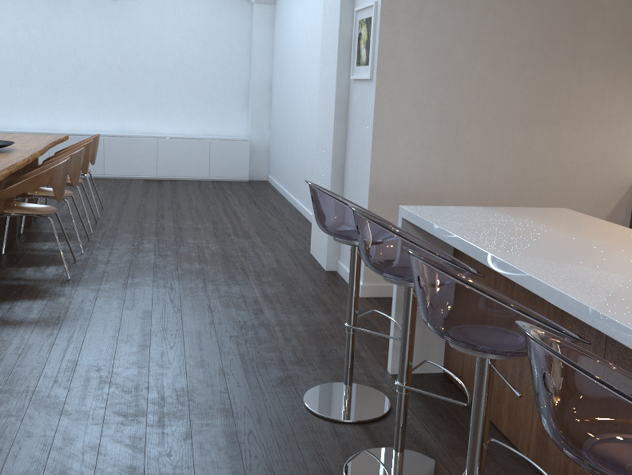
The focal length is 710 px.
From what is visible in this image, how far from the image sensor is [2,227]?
21.3 feet

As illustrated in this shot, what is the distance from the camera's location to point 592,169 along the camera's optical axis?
5.09 meters

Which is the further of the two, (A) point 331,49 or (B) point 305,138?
(B) point 305,138

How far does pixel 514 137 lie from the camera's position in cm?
492

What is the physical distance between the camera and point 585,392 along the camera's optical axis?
44.3 inches

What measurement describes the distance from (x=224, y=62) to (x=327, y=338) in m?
7.19

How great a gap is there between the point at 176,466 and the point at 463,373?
4.79ft

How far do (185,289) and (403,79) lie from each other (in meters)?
2.05

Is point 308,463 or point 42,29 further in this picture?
point 42,29

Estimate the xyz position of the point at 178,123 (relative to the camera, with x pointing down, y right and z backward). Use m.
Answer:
(-1.69, -2.04, -10.43)

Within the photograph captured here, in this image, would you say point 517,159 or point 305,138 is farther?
point 305,138

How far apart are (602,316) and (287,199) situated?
715 cm

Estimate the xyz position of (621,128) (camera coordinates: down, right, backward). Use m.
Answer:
(-0.78, 2.18, -5.07)

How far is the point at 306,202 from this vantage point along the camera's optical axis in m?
7.81

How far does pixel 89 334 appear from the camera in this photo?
3.94 meters

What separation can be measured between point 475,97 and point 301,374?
2.35m

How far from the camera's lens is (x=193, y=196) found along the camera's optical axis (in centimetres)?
881

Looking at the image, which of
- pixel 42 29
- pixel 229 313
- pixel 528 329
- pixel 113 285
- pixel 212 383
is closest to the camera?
pixel 528 329

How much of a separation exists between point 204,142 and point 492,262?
317 inches

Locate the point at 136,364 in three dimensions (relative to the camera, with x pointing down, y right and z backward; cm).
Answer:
(64, -90, -357)

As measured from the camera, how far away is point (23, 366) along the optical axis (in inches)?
136

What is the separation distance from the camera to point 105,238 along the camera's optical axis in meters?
6.27

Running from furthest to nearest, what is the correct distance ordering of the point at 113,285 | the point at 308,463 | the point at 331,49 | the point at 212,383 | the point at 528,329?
the point at 331,49 > the point at 113,285 > the point at 212,383 > the point at 308,463 > the point at 528,329
